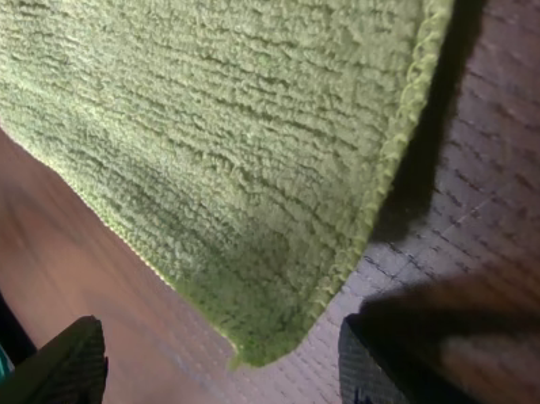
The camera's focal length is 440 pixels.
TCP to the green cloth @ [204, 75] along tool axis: 2.7cm
